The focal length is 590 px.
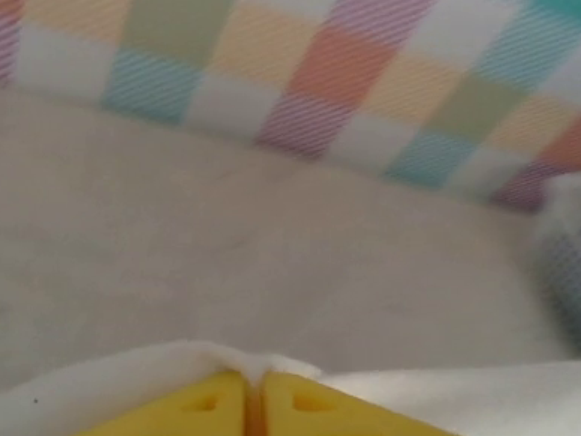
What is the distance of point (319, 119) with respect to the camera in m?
0.649

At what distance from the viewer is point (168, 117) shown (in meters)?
0.616

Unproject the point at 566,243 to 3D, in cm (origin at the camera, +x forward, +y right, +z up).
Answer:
(67.5, 30.6, -2.7)

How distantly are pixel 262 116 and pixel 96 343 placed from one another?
0.301 m

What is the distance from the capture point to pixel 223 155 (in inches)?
24.77

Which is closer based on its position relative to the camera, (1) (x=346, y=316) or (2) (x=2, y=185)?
(2) (x=2, y=185)

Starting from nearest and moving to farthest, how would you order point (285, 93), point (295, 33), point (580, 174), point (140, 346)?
1. point (140, 346)
2. point (295, 33)
3. point (285, 93)
4. point (580, 174)

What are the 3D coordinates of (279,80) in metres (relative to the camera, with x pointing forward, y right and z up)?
(0.597, -0.012, 0.141)

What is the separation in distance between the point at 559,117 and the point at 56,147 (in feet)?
1.839

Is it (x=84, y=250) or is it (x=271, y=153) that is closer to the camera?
(x=84, y=250)

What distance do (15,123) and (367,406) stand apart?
1.763ft

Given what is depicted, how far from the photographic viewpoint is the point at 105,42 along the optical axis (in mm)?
530

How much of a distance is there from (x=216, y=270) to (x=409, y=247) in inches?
9.57

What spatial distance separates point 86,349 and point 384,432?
414mm

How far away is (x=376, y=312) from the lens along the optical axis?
597 mm

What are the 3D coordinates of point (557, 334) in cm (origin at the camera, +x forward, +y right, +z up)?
(70.2, 30.5, -13.3)

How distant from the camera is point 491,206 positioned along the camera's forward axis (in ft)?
2.617

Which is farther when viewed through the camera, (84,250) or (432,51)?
(432,51)

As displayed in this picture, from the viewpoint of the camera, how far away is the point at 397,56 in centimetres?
59.2

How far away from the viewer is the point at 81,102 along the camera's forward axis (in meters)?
0.580

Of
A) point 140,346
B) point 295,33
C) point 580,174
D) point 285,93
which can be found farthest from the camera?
point 580,174

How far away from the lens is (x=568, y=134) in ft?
2.380

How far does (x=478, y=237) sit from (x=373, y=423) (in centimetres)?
70.2
